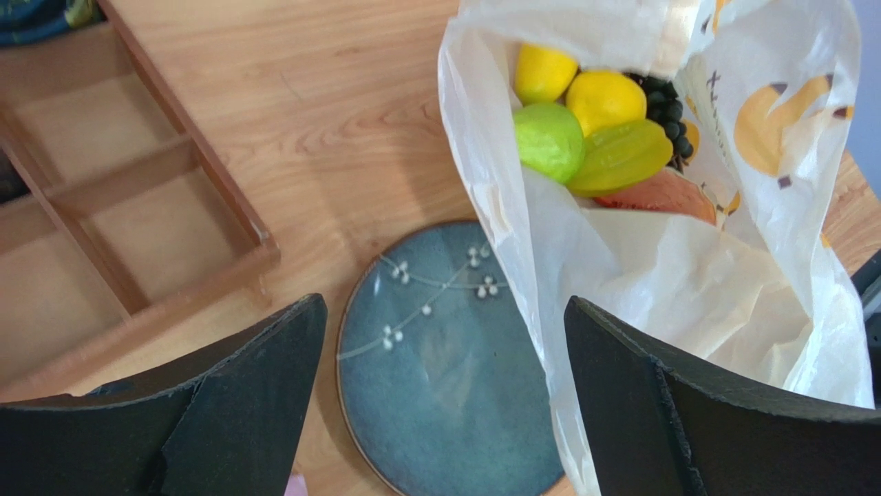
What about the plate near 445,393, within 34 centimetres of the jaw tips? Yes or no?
Yes.

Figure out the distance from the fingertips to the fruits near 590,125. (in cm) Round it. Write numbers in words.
Thirty-one centimetres.

